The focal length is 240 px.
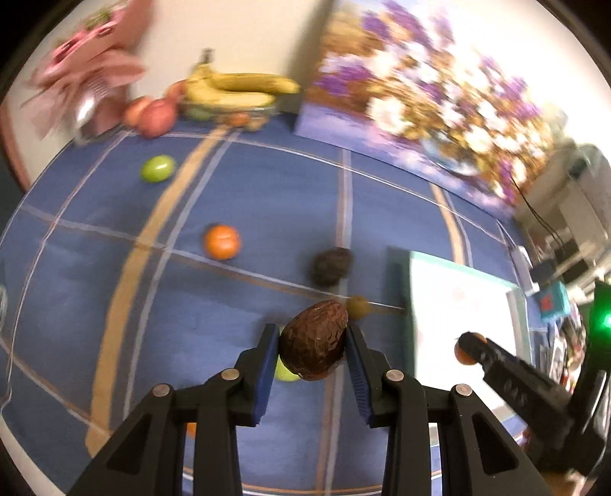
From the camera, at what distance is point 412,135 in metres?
0.355

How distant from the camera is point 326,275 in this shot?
0.232 meters

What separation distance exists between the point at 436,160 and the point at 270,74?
35.6 centimetres

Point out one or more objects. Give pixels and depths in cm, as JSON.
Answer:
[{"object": "blue checked cloth", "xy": [248, 305], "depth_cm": 22.1}, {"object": "loose orange", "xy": [222, 241], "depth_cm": 22.0}, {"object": "small tan fruit", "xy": [357, 307], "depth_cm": 22.9}, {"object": "dark brown wrinkled fruit", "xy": [313, 339], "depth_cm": 10.7}, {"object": "small green fruit", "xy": [157, 168], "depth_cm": 24.1}]

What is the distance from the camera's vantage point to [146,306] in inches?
7.45

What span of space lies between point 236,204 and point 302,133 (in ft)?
0.691

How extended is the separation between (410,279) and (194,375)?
9.73 inches

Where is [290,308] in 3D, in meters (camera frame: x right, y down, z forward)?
(-0.018, 0.039, 0.230)

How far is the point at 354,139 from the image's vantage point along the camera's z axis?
377 millimetres

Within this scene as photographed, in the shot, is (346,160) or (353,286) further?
(346,160)

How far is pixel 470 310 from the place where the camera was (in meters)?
0.289

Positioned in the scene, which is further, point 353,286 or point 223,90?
point 223,90

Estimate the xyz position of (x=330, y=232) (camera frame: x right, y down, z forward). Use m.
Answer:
(0.026, -0.044, 0.285)

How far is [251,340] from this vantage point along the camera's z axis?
20.6 centimetres

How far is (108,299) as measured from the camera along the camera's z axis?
17.8cm

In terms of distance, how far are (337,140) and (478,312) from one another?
383 mm

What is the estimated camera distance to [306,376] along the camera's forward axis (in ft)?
0.372

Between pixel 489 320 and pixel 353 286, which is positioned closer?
pixel 353 286
